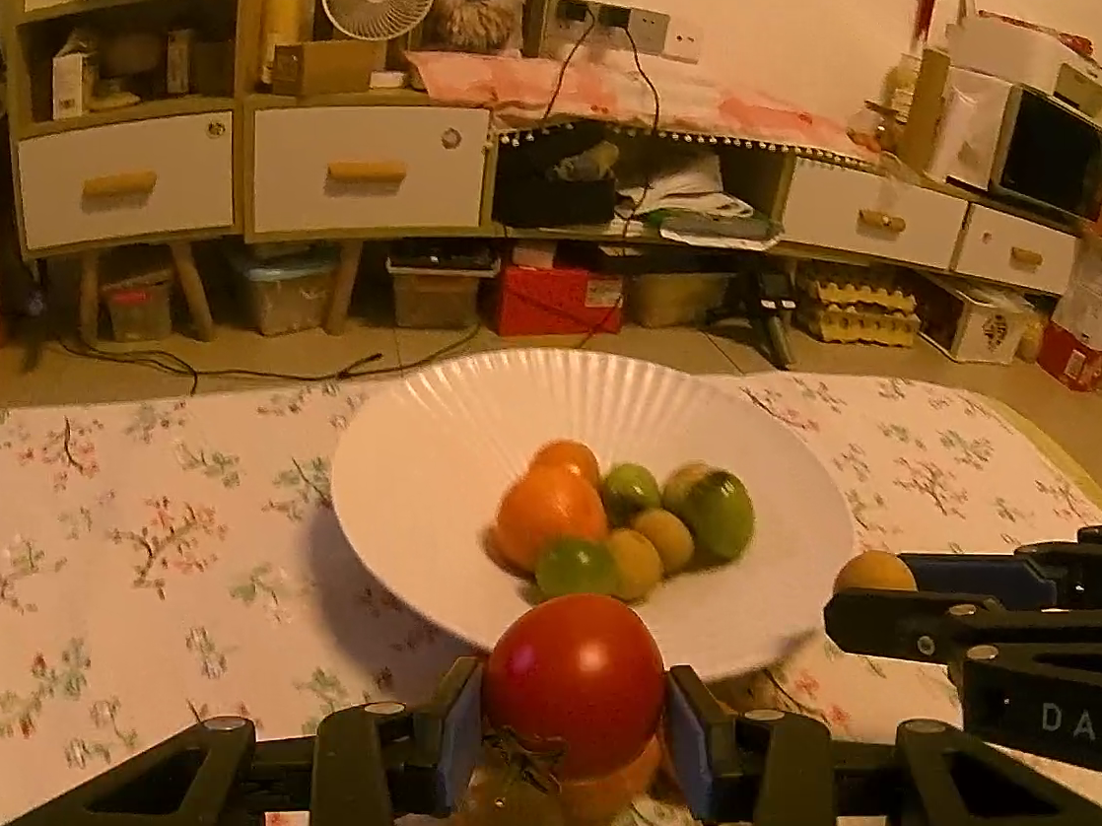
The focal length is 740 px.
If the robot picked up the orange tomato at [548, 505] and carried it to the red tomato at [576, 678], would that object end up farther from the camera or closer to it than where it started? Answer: Closer.
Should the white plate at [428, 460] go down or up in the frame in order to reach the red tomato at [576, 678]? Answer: Down.
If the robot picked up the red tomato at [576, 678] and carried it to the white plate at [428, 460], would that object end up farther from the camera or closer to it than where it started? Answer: Farther.
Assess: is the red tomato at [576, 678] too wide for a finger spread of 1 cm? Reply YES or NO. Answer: YES.
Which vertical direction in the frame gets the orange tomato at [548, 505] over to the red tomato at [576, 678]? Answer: Down.
